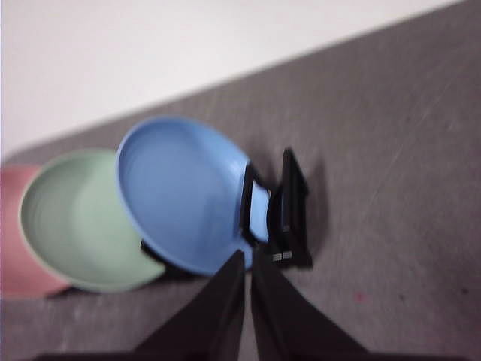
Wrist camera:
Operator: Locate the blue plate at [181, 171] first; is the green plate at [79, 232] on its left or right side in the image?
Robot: Left.
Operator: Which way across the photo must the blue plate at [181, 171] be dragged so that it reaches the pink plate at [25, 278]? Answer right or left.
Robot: Left.
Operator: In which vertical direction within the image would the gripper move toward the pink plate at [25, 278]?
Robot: Down.
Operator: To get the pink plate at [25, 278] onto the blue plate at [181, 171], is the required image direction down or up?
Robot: Up.
